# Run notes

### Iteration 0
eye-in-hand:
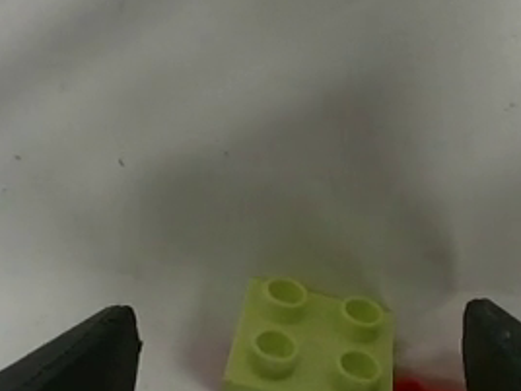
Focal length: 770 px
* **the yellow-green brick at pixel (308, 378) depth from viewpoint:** 140 mm.
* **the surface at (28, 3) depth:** 139 mm.
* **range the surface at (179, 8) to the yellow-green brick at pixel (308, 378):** 70 mm.
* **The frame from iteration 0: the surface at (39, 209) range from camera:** 162 mm.

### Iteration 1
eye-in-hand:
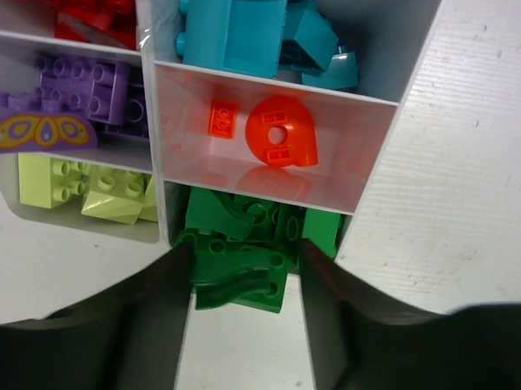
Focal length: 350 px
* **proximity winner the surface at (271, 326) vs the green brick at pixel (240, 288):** The green brick at pixel (240, 288).
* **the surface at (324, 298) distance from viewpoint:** 86 mm.
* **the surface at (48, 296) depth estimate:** 292 mm.
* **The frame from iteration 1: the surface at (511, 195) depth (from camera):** 240 mm.
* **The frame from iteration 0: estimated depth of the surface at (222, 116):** 145 mm.
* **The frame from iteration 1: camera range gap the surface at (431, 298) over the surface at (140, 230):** 57 mm.
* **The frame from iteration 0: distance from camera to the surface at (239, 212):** 155 mm.
